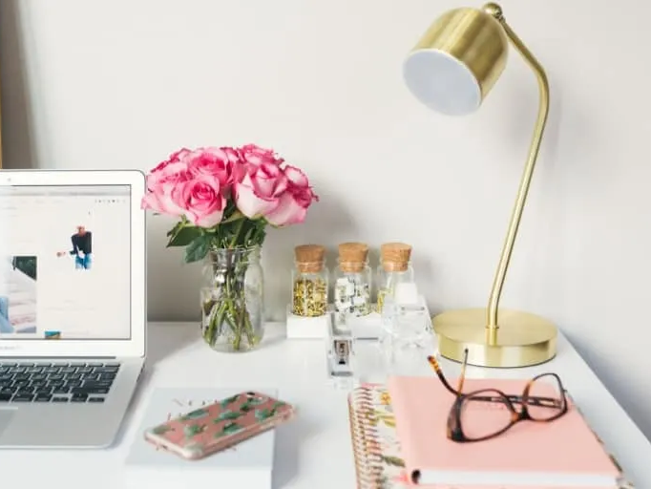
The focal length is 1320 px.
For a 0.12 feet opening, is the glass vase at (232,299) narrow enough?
no
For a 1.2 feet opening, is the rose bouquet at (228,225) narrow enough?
yes
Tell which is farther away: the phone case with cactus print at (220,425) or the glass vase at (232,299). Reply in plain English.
The glass vase is farther.
